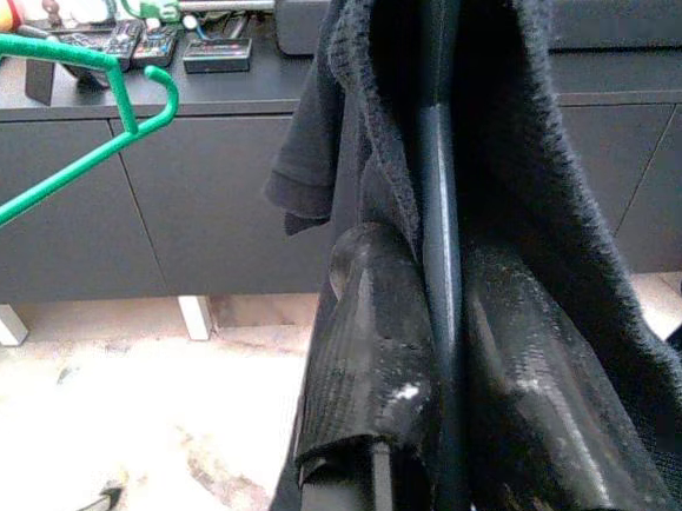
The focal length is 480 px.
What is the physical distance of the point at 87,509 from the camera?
731mm

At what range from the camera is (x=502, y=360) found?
0.188 ft

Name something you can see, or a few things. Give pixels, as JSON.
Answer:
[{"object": "dark hanger", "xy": [439, 217]}]

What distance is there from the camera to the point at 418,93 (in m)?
0.08

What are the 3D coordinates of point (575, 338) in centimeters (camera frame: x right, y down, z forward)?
(3.0, 1.1, 6.0)

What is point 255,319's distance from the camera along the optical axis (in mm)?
1057

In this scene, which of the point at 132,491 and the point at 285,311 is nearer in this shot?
the point at 132,491

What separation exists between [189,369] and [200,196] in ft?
1.42

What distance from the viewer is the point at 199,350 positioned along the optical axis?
995 millimetres

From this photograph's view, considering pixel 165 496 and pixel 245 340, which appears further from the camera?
pixel 245 340

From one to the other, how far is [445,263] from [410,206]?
0.01 meters

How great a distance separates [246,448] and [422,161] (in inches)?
33.31

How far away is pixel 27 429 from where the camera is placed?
0.87m

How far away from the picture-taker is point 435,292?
2.68 inches

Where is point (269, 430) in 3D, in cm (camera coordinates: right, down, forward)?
(-13.0, 31.5, 85.2)

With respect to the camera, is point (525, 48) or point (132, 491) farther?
point (132, 491)

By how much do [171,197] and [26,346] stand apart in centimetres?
61.0

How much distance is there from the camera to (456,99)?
0.08 metres
